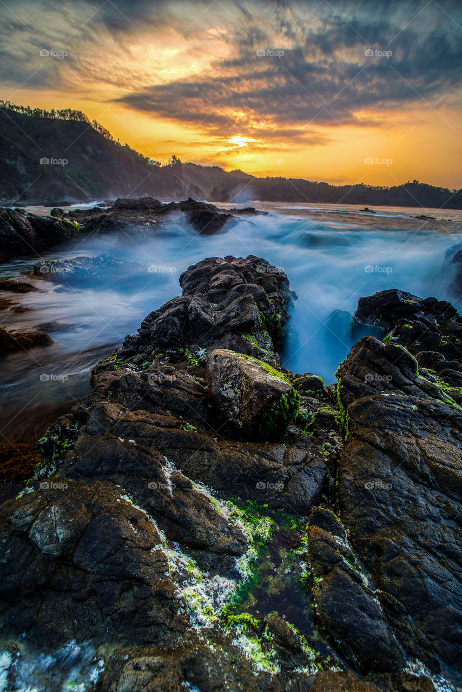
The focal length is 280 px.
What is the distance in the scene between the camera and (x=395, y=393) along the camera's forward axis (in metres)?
6.22

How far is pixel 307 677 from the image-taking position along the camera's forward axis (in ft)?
9.46

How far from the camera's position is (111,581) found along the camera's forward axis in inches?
130

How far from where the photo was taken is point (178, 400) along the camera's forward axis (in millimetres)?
6367

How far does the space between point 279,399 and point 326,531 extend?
233 centimetres

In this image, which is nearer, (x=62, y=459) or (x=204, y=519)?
(x=204, y=519)

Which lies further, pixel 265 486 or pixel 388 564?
pixel 265 486

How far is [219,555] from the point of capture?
385cm

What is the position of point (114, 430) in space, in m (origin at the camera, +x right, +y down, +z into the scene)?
(-2.22, 1.62, 5.33)

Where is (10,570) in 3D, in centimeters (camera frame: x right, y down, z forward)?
(-258, 262, 325)

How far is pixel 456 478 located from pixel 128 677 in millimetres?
4984

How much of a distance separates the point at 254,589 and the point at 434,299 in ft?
51.3

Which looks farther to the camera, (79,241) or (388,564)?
(79,241)

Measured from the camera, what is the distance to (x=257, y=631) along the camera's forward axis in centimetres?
319

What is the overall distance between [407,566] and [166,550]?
10.3 feet

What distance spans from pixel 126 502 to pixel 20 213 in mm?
32913

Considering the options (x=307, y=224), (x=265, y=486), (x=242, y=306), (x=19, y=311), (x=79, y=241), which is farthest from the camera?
(x=307, y=224)

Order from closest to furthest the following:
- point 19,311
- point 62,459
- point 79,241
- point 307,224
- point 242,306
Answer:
point 62,459 → point 242,306 → point 19,311 → point 79,241 → point 307,224

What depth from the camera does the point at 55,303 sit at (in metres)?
18.1

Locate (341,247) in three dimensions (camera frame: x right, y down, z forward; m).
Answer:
(12.57, -11.27, 31.78)

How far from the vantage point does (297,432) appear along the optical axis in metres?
6.14

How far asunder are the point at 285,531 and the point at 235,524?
789 mm

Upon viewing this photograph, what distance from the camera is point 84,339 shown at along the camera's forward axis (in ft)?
45.7
